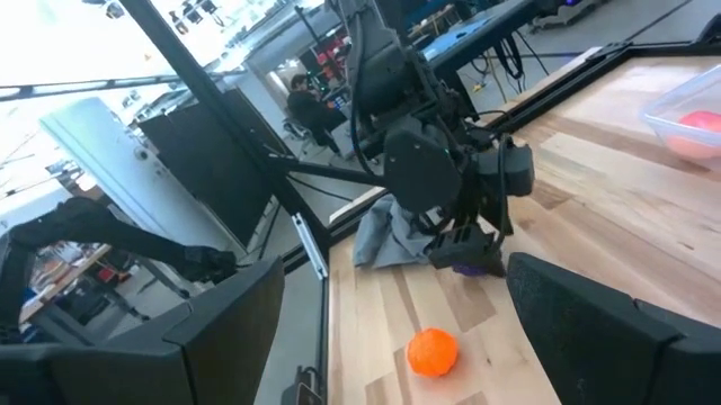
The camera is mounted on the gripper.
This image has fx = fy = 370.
[request] What's the front-to-back distance from the surface at column 74, row 314 to the surface at column 115, row 62, relative to the camera in feet? A rough figure will do.
[reply] about 2 ft
[request] So how far is the surface at column 535, row 284 from the surface at column 464, row 362 in feet? A rough figure will do.
[reply] about 1 ft
[request] Pick the nearer of the surface at column 535, row 284 and the surface at column 537, row 33.
[reply] the surface at column 535, row 284
[request] Taking 18 ft as the threshold, is the surface at column 54, row 261 beyond it from the camera?
[reply] nope
[request] Which lies at the greater depth: the surface at column 614, row 146 or the surface at column 464, row 362?
[reply] the surface at column 614, row 146
